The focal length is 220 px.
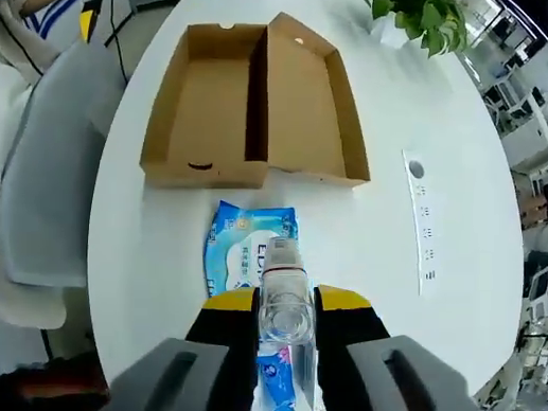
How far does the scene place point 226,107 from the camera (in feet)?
1.155

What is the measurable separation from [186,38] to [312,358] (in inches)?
21.33

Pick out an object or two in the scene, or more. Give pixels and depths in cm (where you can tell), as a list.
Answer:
- wipes pack (249,263): 26.7 cm
- open box (254,109)
- clear bottle (286,305)

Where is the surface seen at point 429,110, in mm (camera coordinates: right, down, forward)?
(402, -241, 435)

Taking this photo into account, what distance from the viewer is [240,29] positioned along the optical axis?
0.311 m

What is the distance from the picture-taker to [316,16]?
1.561 feet

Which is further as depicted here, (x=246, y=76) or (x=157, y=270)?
(x=246, y=76)

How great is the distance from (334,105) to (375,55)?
291 millimetres

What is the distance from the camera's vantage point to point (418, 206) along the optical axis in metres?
0.359

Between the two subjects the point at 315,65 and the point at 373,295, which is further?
the point at 315,65

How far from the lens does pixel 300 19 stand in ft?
1.505

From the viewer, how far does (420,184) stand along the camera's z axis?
37.1cm

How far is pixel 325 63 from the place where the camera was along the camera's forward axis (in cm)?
39.0

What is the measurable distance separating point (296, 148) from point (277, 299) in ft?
0.687

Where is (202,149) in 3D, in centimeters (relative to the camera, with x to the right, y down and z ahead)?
(-11.2, -8.5, 32.9)

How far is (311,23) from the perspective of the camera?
1.504 ft

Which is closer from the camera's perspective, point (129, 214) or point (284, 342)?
point (284, 342)

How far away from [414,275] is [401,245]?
67 millimetres
